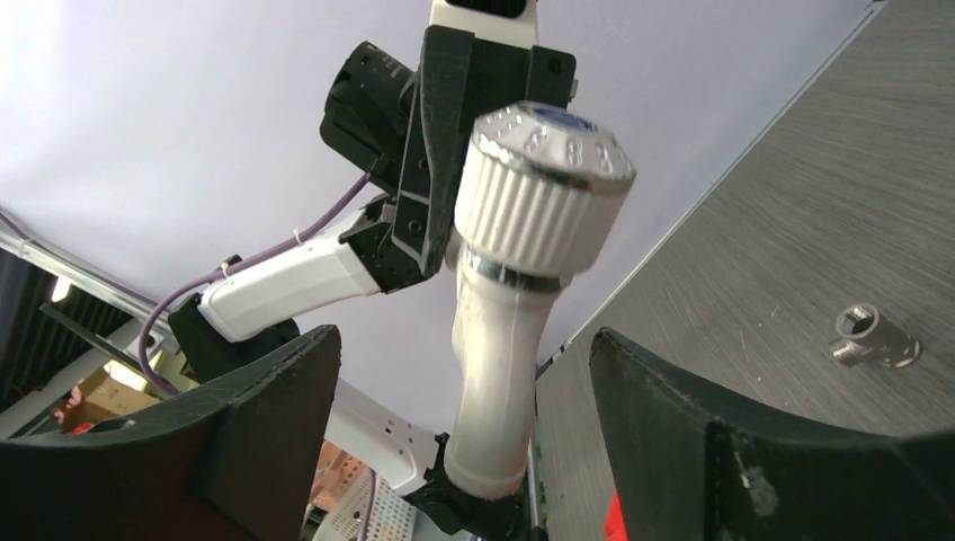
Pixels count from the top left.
Laterally, the grey metal fitting near (873, 340) lies away from the gripper tips by twenty-six centimetres right.
The side-to-side move that centers the gripper on the blue disc near (555, 115) is two centimetres right.
From the hand's current position, the knob near (549, 175) is to the right.
In the pointing direction, the distance still to close between the jaws and the blue disc near (555, 115) is two centimetres.
